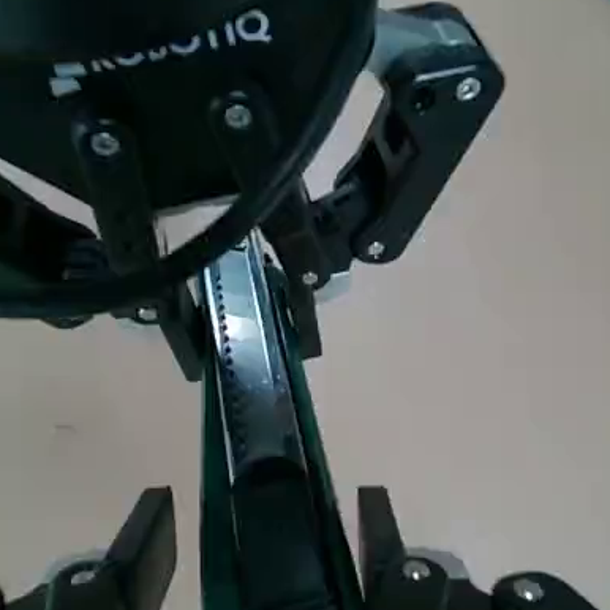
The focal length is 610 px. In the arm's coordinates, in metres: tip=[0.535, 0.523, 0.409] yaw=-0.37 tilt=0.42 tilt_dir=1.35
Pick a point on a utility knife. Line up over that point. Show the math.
Utility knife: pixel (263, 443)
Spot straight below the gripper: (267, 509)
Offset right in the image ≈ 0.003 m
Offset up in the image ≈ 0.015 m
Image right, in the arm's axes = (cos(yaw), sin(yaw)) = (cos(-0.37), sin(-0.37)) = (0.932, -0.362)
Image up, in the arm's axes = (-sin(yaw), cos(yaw)) = (0.362, 0.932)
Move = offset right · image right + offset up · image up = 0.003 · (0.932, -0.362) + 0.015 · (0.362, 0.932) = (0.008, 0.013) m
Goal = tip + move = (0.535, 0.523) + (0.008, 0.013) = (0.543, 0.536) m
Distance to move = √(0.008² + 0.013²) = 0.015 m
Lined up before the move (within 0.02 m)? 0.015 < 0.02, so yes
